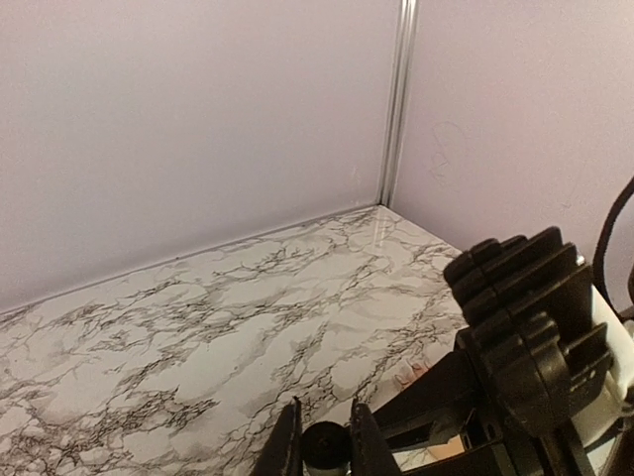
Point (242,354) sits forty-two centimetres from the camera.
From point (374,377) to point (426,118) it is fifty-nine centimetres.
Along the camera's viewing axis, point (201,202) is sixty-one centimetres out.
The distance from point (424,315) to point (307,232) is thirty-one centimetres.
By my estimate, point (426,118) is seventy-two centimetres from the camera.
The z-distance from the camera to point (307,232) is seventy centimetres.
